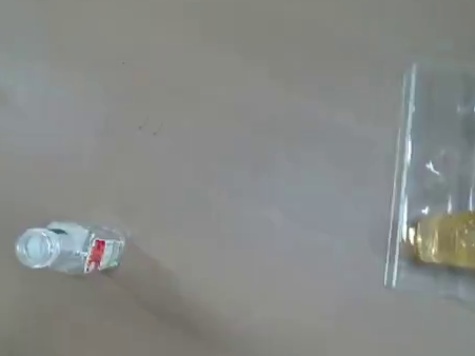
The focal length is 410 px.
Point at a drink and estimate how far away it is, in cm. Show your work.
Location: (72, 248)
Opposite edges: (66, 271), (73, 223)
Apparent size = sqrt((73 - 66)^2 + (271 - 223)^2) = 49 px
True size: about 6.0 cm
Distance from the camera = focal length * true size / apparent size = 410 * 6.0 / 49 = 50.2 cm
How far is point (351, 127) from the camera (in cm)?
55.0
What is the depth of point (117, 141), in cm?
61.2
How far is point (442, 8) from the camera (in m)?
0.536
